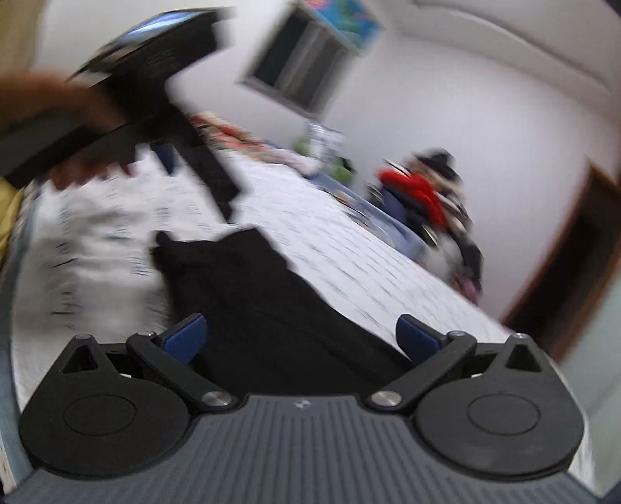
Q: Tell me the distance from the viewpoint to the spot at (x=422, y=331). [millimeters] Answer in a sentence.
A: The distance from the camera to the spot at (x=422, y=331) is 101 mm.
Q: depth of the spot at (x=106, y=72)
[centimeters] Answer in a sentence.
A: The z-distance from the camera to the spot at (x=106, y=72) is 12.2 cm.
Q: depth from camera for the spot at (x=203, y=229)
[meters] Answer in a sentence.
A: From the viewpoint of this photo, the spot at (x=203, y=229) is 0.386 m away.
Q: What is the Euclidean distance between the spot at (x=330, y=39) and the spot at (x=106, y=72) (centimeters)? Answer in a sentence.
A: The segment joining the spot at (x=330, y=39) and the spot at (x=106, y=72) has a length of 311.9 cm.
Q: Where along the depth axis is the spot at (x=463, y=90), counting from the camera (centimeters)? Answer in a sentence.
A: The spot at (x=463, y=90) lies at roughly 240.7 cm from the camera.
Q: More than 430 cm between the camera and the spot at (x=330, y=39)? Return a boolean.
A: false
